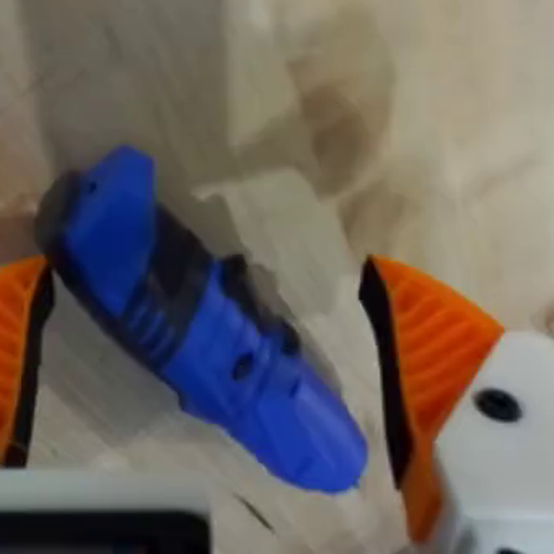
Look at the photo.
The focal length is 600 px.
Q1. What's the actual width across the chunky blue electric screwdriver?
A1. It's about 4.6cm across.

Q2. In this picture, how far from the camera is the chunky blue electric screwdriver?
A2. It's roughly 18.7cm from the lens.

